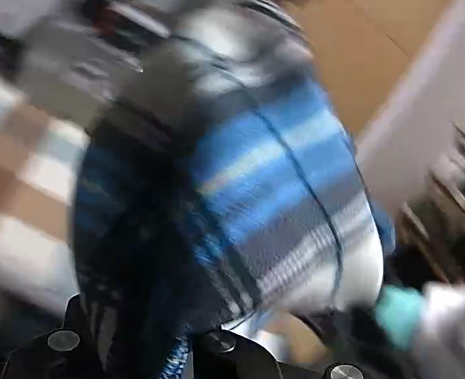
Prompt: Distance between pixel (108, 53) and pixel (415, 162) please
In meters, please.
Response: about 1.50 m

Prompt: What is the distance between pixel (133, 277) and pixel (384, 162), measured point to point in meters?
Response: about 2.17 m

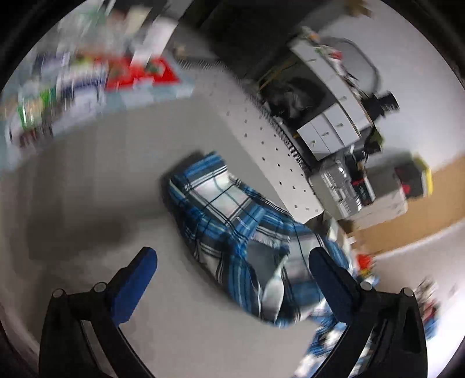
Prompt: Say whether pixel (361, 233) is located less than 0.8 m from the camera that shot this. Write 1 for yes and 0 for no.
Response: 0

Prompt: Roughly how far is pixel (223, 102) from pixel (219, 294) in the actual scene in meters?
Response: about 1.16 m

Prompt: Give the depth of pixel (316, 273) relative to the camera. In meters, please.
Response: about 0.09 m

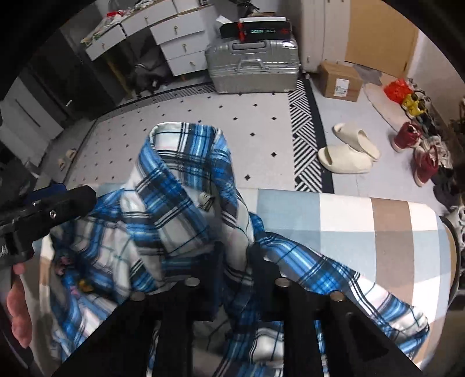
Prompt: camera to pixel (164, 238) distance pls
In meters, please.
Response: about 0.14 m

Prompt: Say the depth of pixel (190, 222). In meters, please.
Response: about 0.14 m

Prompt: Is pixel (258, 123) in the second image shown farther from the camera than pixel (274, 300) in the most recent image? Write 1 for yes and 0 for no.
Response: 1

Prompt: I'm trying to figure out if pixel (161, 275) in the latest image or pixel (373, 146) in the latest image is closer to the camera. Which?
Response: pixel (161, 275) in the latest image

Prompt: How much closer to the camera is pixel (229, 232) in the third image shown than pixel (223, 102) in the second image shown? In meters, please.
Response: 0.93 m

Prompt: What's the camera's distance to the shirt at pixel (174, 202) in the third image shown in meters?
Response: about 0.14 m

